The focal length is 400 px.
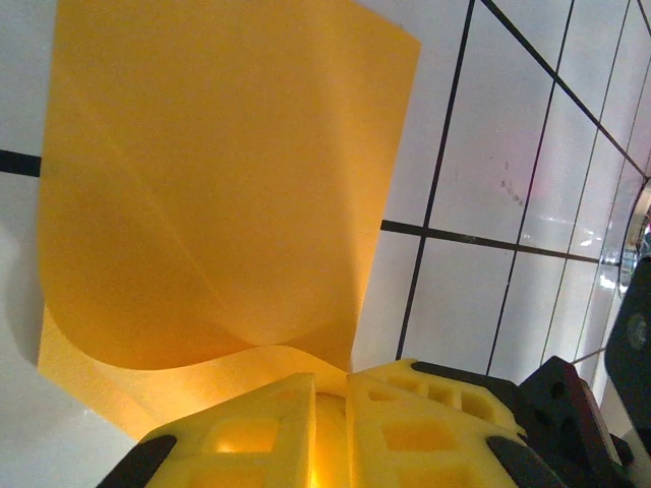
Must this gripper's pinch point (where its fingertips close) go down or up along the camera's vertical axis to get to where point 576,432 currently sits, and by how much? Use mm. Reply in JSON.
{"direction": "down", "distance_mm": 25}

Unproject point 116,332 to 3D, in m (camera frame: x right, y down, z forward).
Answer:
(-0.048, 0.020, 0.093)

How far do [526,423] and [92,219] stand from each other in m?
0.135

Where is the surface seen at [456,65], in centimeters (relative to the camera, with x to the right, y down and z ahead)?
(5.4, -7.3, 16.2)

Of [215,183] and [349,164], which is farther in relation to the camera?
[349,164]

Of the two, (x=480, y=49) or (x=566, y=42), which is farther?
(x=566, y=42)

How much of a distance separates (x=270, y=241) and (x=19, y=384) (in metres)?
0.066

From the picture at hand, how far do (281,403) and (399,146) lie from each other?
0.104 meters

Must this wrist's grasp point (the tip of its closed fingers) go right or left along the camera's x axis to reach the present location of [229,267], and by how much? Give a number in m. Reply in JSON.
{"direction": "left", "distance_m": 0.027}

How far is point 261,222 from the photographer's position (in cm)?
11.4

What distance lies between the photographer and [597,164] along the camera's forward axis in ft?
1.032

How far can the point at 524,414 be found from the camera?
0.423 feet

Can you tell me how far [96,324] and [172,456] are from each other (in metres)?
0.045

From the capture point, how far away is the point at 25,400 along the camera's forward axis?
0.273 feet

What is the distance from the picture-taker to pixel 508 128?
202 millimetres

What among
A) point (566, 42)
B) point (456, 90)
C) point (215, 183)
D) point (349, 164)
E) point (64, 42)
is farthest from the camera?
point (566, 42)

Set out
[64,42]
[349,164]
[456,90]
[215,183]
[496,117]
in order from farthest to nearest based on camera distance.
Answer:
[496,117] > [456,90] > [349,164] > [215,183] > [64,42]

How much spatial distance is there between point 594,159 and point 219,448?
13.55 inches

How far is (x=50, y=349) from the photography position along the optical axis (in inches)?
3.32

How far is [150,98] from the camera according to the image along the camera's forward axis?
3.46 inches

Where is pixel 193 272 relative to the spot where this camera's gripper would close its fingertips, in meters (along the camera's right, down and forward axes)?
(-0.035, -0.027, 0.009)

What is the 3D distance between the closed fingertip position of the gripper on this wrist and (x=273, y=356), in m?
0.036

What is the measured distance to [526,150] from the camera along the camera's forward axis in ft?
0.726

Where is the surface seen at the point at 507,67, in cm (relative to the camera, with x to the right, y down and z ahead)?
(8.7, -8.5, 19.0)

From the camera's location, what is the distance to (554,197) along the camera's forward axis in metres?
0.266
